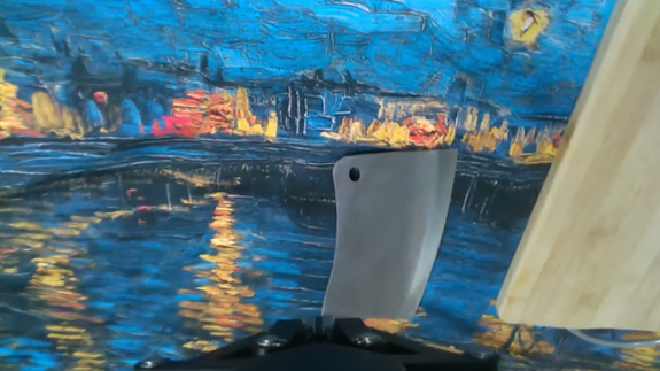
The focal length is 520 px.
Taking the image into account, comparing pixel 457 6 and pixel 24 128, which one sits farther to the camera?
pixel 24 128

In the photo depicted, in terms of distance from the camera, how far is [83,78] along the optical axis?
1.069 ft

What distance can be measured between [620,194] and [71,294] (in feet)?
1.433

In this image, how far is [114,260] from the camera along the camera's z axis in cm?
42.1

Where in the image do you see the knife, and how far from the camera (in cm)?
(386,230), 39.8 cm

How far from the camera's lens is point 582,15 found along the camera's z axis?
30.4 cm

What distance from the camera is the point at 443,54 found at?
316 millimetres

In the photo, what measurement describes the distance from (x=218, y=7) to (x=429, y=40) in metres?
0.126

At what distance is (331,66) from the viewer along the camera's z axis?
1.055 ft

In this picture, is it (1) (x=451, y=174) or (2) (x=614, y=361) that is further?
(2) (x=614, y=361)

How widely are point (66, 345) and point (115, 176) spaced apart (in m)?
0.212

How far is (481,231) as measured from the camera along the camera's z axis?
0.402 metres

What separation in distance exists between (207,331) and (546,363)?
0.321 meters

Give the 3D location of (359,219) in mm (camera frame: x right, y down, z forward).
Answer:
(23, 26, 392)

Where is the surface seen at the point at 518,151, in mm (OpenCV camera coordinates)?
(128, -23, 355)

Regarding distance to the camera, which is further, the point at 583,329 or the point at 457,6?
the point at 583,329

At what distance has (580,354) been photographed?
0.489 m

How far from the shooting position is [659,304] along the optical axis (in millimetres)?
428

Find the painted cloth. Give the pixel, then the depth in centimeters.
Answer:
[131, 211], 39.1 centimeters
